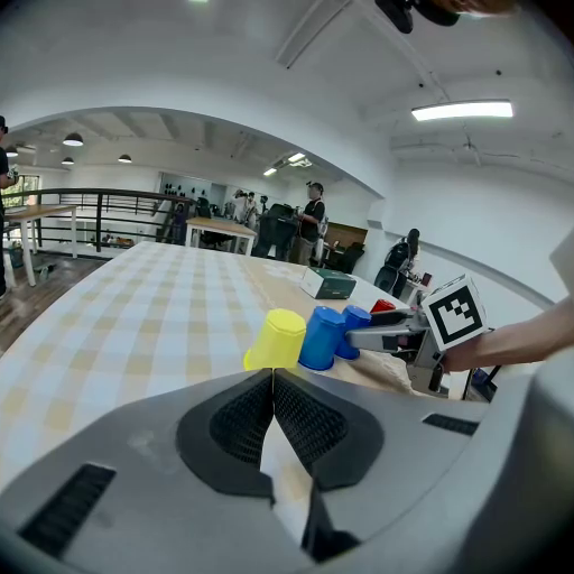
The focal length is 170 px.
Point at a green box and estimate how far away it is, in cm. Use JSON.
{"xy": [322, 284], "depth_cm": 45.5}
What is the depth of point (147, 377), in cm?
14.6
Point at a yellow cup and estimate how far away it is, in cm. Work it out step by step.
Location: (277, 348)
Opposite edges: (258, 337), (299, 349)
Size in pixels = sqrt((299 - 258)^2 + (349 - 337)^2) = 43 px
Physical size ≈ 4.7 cm
Depth = focal length * physical size / size in pixels = 170 * 4.7 / 43 = 18.6 cm
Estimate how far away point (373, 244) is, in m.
3.06
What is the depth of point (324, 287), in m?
0.47
